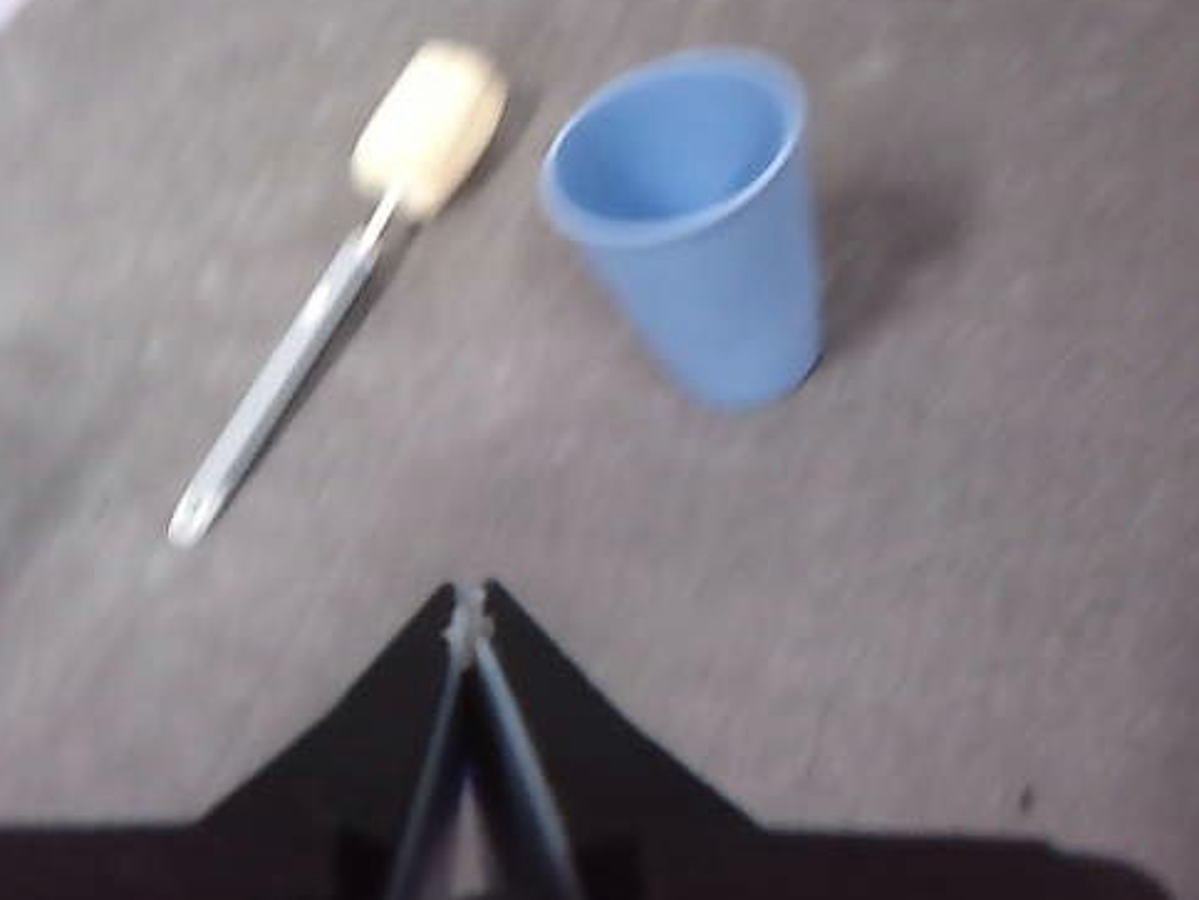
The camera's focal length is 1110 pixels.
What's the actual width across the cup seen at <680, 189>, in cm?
8.0
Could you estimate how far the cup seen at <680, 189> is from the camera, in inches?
15.9
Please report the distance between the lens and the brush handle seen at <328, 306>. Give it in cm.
53.0
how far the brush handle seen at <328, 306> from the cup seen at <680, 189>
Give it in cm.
19.4
